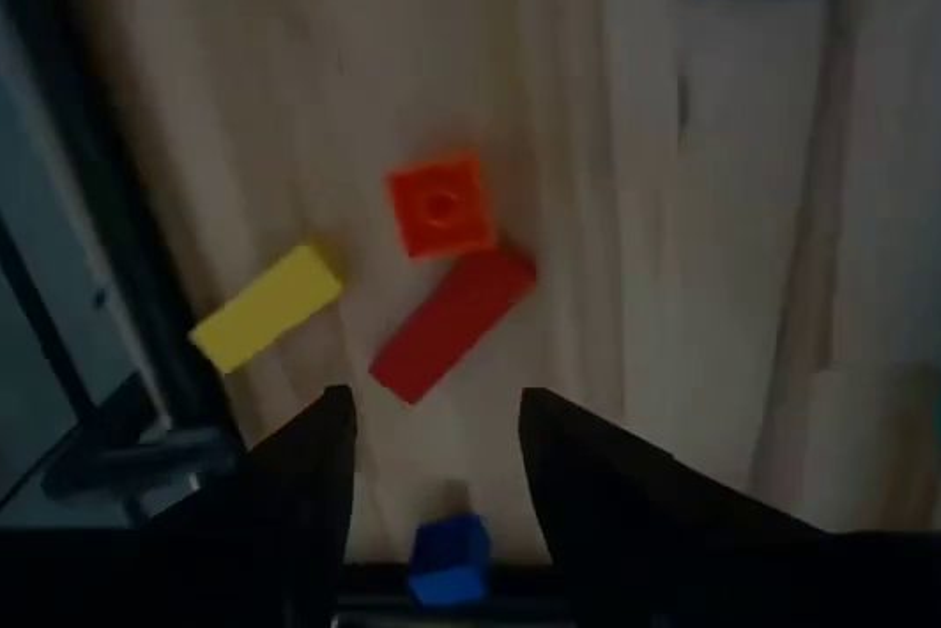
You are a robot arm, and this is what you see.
[request] The orange square block seen at 441,202 less wide than 0.6 in?
[reply] No
[request] how wide the yellow bar seen at 267,308 is (inches)?
[reply] 0.9 in
[request] How far is it from the small blue block seen at 446,556 over to the yellow bar seen at 267,308 (inches)?
[reply] 5.5 in
[request] Please estimate how far the red bar seen at 451,322 lies from the orange square block seen at 441,202. Measure in inches.
[reply] 1.9 in
